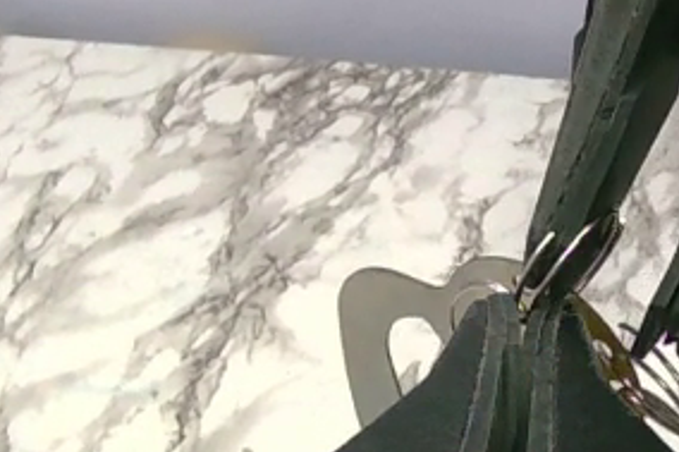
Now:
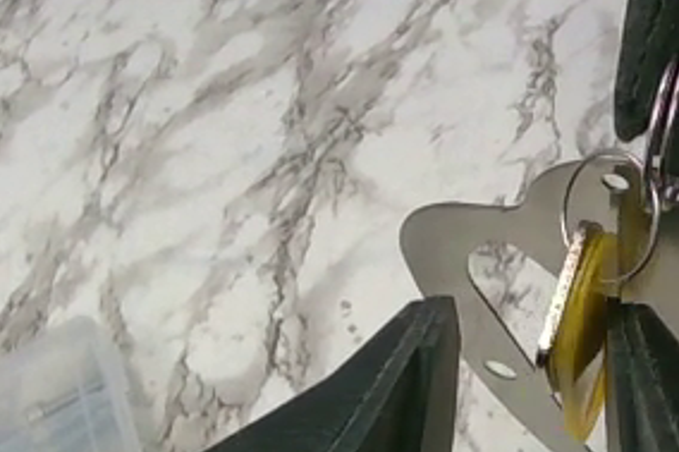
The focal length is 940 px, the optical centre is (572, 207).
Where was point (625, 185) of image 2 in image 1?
moved
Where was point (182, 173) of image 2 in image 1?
[97, 299]
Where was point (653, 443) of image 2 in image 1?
on the gripper
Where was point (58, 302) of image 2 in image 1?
out of view
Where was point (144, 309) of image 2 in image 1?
[33, 433]
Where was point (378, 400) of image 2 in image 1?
on the gripper
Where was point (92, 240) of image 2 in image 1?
out of view
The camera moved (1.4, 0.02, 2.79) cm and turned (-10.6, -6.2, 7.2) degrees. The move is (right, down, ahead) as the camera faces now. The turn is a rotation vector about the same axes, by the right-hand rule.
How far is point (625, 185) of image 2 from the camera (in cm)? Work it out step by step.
Match in image 1: it moved, so can't triangulate
Depth by eye: about 13.6 cm
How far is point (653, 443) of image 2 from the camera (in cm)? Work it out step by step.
Match in image 1: it moves with the camera, so can't triangulate
Depth by eye: about 8.9 cm
